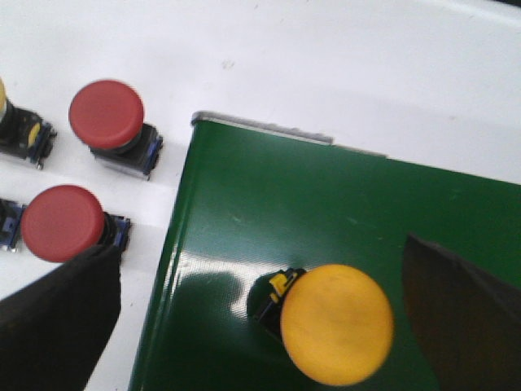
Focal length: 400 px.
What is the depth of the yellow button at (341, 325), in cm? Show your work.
Actual size ≈ 3.7 cm
Endpoints: (281, 325), (393, 325)
Size in the image = 393 - 281 = 112 px
Distance = focal length × actual size / size in the image = 400 × 3.7 / 112 = 13.2 cm
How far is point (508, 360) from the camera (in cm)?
7.2
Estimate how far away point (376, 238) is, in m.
0.22
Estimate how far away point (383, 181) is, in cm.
22.5
